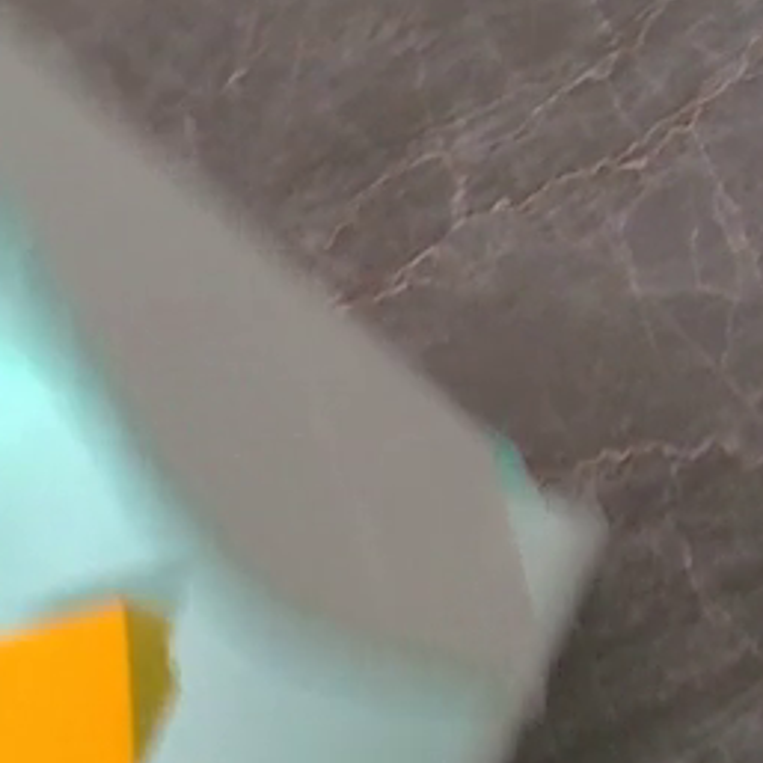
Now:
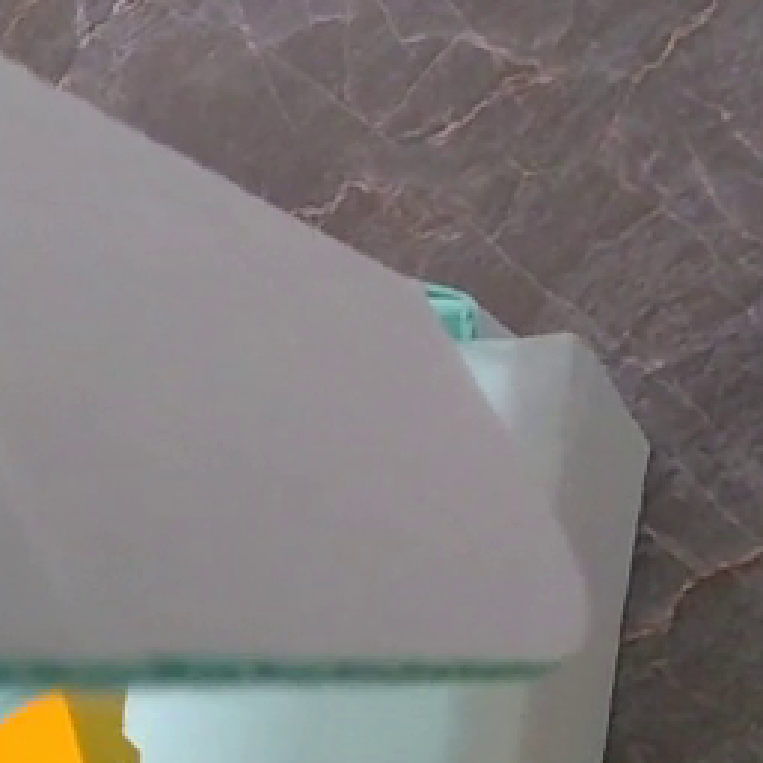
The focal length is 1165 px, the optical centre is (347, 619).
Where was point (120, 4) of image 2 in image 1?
[503, 203]
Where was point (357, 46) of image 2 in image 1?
[740, 325]
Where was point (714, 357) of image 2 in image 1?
out of view
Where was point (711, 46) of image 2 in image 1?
out of view
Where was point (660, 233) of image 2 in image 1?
out of view
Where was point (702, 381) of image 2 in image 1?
out of view
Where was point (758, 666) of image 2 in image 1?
out of view
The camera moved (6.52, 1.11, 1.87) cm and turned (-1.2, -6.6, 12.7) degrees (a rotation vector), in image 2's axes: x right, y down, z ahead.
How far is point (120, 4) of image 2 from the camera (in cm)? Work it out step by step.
Same point in image 1: (503, 203)
Lens distortion: small
Without the rotation = (503, 203) rotated by (1.2, 6.6, -12.7) degrees = (541, 128)
Shift in x = 541 - 120 = 421 px
Pixels from centre = 541 - 347 = 194 px
Depth = (focal length * move right - pixels from centre * move ahead) / shift = (1165 * 6.52 - 194 * 1.87) / 421 = (7595.8 - 362.78) / 421 = 7233.02 / 421 = 17.2 cm
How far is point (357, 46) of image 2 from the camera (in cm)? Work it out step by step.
Same point in image 1: (740, 325)
Lens distortion: small
Without the rotation = (740, 325) rotated by (1.2, 6.6, -12.7) degrees = (816, 187)
Shift in x = 816 - 357 = 459 px
Pixels from centre = 816 - 347 = 469 px
Depth = (focal length * move right - pixels from centre * move ahead) / shift = (1165 * 6.52 - 469 * 1.87) / 459 = (7595.8 - 877.03) / 459 = 6718.77 / 459 = 14.6 cm
